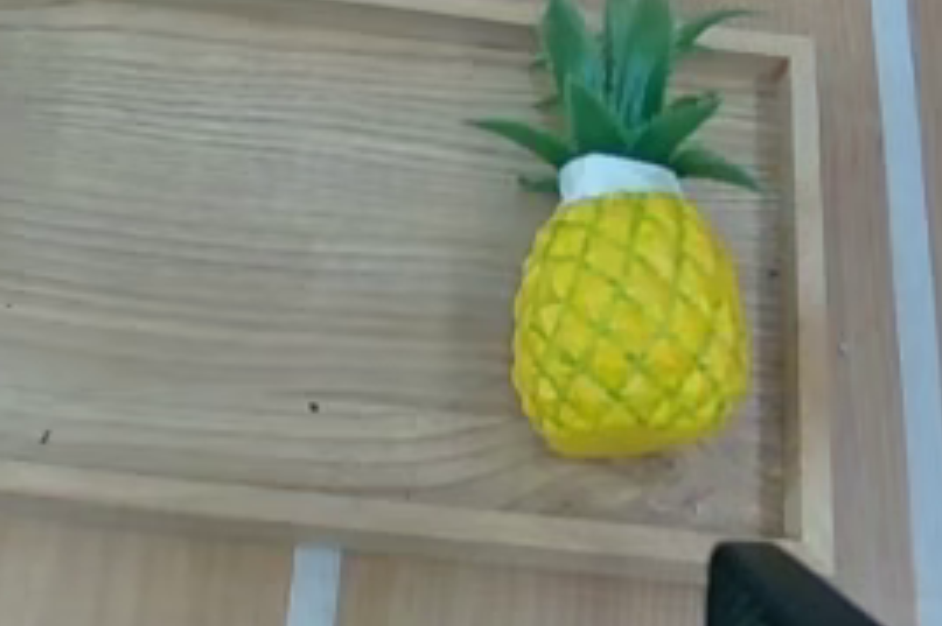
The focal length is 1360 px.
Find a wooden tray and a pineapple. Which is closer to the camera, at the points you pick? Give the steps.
Wooden tray: at (173, 264), depth ≈ 36.9 cm
Pineapple: at (625, 316), depth ≈ 31.4 cm
Depths: 31.4 < 36.9
Closer: pineapple
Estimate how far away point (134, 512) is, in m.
0.331
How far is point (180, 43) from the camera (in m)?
0.397
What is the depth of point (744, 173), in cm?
36.1
